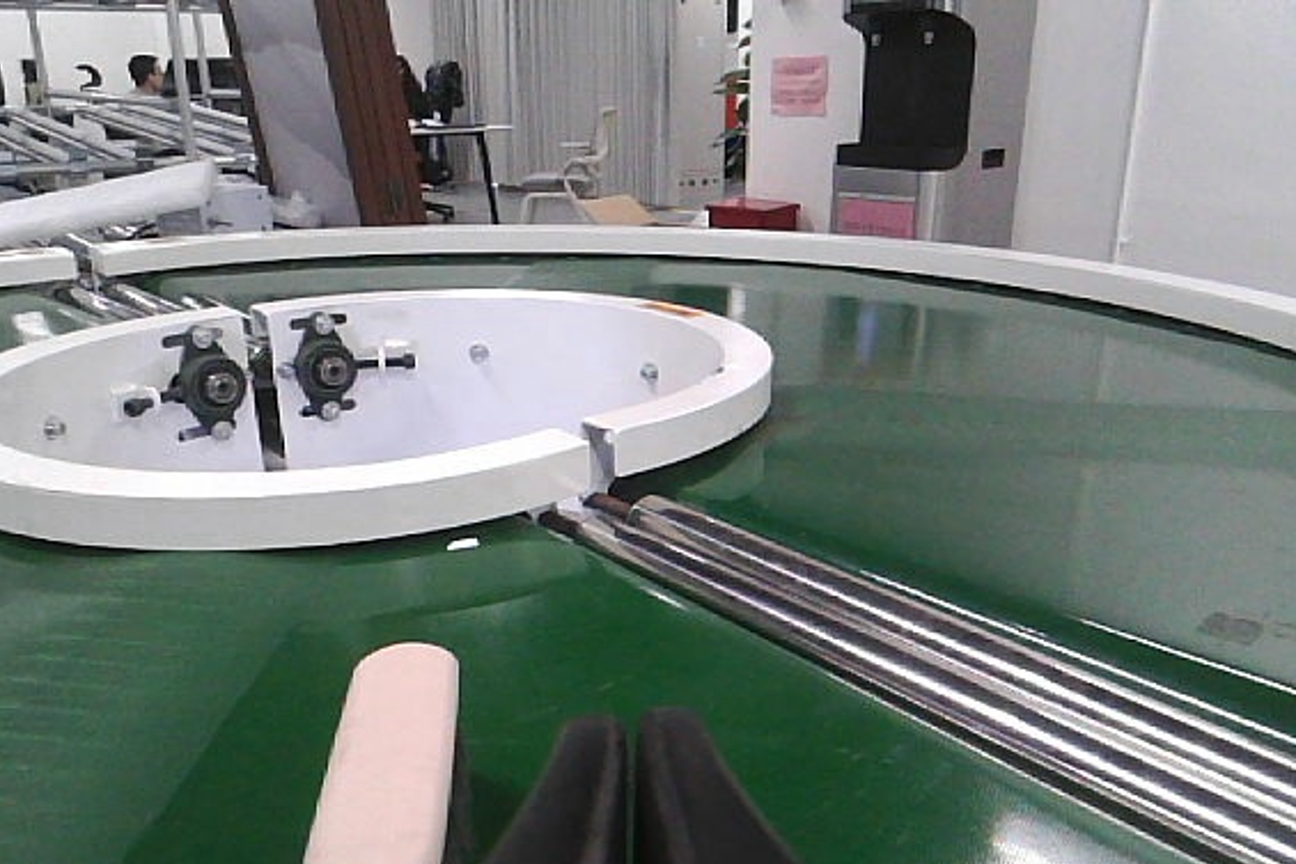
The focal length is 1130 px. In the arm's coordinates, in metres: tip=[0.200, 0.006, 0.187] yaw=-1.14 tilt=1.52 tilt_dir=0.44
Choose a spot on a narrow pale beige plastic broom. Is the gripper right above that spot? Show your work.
Narrow pale beige plastic broom: at (375, 812)
Where the gripper would land: below the picture
Offset right in the picture: about -0.068 m
Offset up in the picture: about 0.156 m
Picture right, in the arm's axes = (cos(yaw), sin(yaw)) = (cos(-1.14), sin(-1.14)) = (0.418, -0.909)
Picture up, in the arm's axes = (-sin(yaw), cos(yaw)) = (0.909, 0.418)
Move = offset right * picture right + offset up * picture up = -0.068 * (0.418, -0.909) + 0.156 * (0.909, 0.418) = (0.113, 0.127) m
Goal = tip + move = (0.200, 0.006) + (0.113, 0.127) = (0.313, 0.133) m
Distance to move = sqrt(0.113^2 + 0.127^2) = 0.170 m
Lined up (within 0.02 m)? 0.170 >= 0.02, so no
